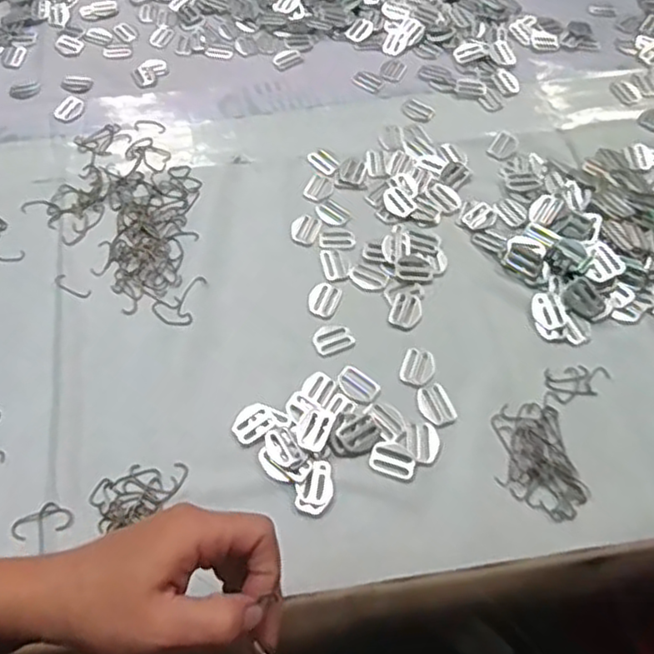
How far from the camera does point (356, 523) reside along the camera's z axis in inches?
19.47

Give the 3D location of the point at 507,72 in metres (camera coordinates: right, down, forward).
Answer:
(0.193, -0.280, 0.720)

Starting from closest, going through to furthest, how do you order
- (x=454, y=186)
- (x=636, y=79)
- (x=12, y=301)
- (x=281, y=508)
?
1. (x=281, y=508)
2. (x=12, y=301)
3. (x=454, y=186)
4. (x=636, y=79)

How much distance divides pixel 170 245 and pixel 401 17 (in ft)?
1.303

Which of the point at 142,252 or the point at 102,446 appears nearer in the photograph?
the point at 102,446

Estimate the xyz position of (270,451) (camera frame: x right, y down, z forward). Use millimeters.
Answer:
(-46, 91, 508)

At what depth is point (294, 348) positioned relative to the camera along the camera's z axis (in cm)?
54.9

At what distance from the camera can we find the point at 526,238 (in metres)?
0.609

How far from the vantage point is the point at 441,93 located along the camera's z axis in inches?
27.69

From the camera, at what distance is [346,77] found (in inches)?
27.69

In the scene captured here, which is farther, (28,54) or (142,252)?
(28,54)

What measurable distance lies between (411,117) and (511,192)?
0.429 feet

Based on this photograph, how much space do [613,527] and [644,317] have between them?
18.1 cm

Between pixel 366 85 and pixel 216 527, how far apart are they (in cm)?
52.2

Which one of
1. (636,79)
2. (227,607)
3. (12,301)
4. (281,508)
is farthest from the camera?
(636,79)

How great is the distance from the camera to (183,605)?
0.318 meters

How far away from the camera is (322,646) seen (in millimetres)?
477

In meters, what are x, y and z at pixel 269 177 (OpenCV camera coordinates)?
(-0.058, -0.148, 0.632)

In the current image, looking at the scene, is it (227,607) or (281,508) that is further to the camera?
(281,508)

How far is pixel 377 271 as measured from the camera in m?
0.590

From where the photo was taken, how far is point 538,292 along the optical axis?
587 millimetres

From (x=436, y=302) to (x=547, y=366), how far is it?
0.098 metres

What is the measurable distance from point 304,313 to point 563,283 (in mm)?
221
